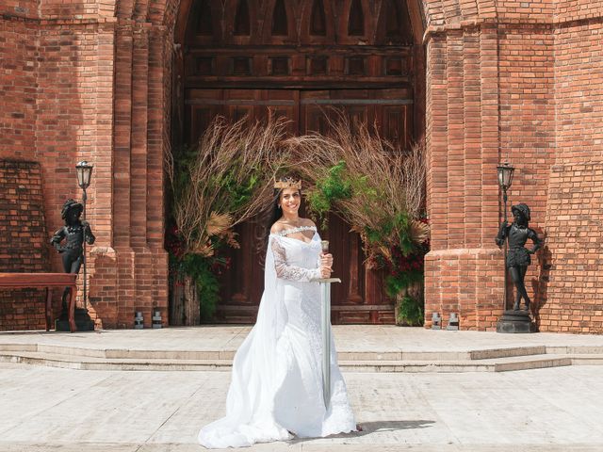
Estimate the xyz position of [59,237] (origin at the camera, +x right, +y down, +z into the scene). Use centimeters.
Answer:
(-353, 17, 1419)

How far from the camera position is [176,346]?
1169 centimetres

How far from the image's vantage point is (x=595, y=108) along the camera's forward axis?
1470 centimetres

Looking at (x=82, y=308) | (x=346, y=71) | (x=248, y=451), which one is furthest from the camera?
(x=346, y=71)

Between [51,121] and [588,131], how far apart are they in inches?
325

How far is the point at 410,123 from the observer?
16.9m

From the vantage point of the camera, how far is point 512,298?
1457 cm

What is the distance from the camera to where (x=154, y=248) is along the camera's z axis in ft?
49.5

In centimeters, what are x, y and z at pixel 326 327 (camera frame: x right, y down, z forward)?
(18, 72, 694)

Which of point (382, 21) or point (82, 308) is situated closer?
point (82, 308)

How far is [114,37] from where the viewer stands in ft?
49.3

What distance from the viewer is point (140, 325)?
14773 mm

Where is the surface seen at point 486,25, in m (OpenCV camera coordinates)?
(2.85, -3.08, 14.94)

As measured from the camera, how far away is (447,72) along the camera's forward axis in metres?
15.2

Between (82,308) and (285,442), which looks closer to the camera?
(285,442)

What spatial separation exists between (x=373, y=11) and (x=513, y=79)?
333 cm

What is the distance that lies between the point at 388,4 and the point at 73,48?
5.58 m

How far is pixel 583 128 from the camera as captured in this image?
14750 millimetres

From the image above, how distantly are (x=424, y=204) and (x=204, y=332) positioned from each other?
4.37 m

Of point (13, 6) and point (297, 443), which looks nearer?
point (297, 443)

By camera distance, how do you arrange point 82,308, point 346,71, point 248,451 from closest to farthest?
1. point 248,451
2. point 82,308
3. point 346,71

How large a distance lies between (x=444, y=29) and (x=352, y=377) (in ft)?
23.0

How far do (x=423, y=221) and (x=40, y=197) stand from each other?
6.04 m
